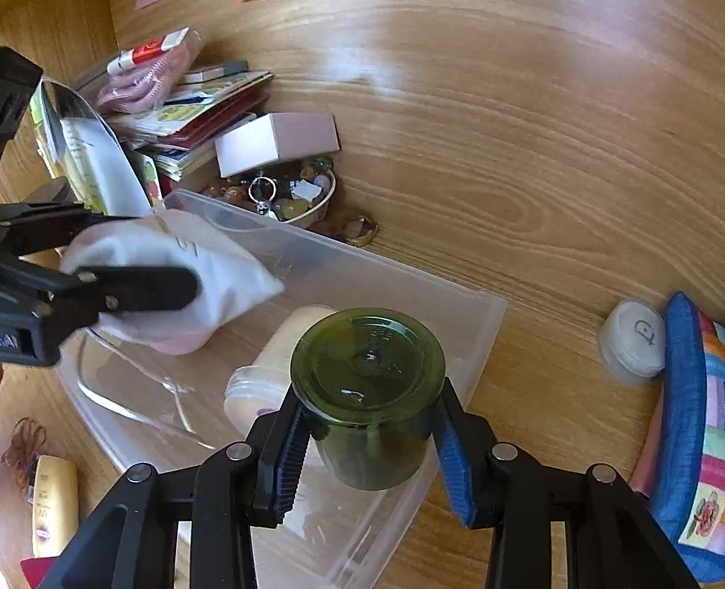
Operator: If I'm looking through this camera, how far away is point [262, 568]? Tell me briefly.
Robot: Relative to the camera, point [262, 568] sits at a depth of 13.5 cm.
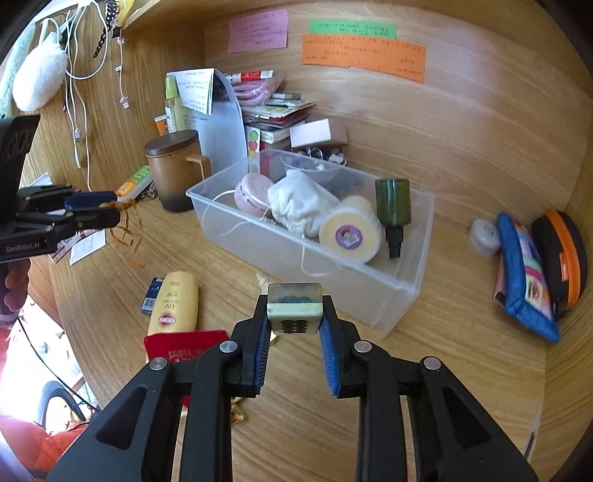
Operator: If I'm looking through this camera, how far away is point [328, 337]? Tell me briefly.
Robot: Relative to the camera, point [328, 337] sits at a depth of 8.3 cm.
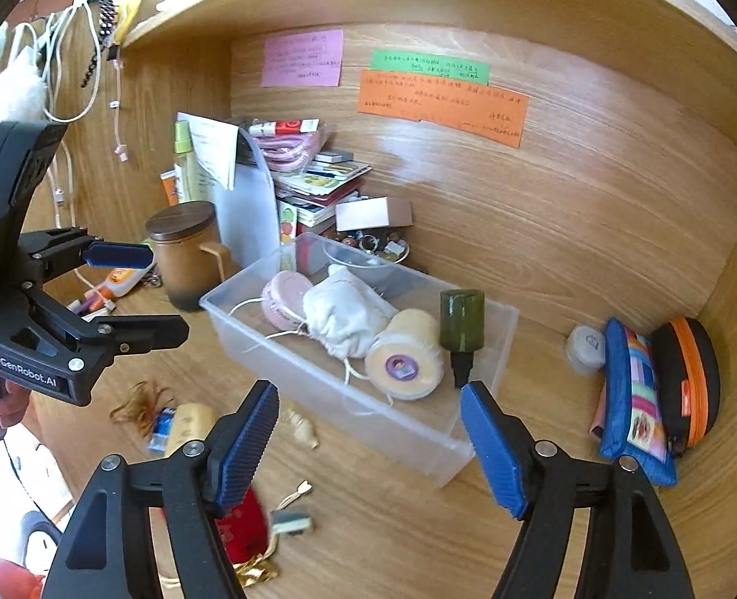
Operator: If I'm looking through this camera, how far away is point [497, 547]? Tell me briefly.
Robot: Relative to the camera, point [497, 547] sits at a depth of 16.7 cm.
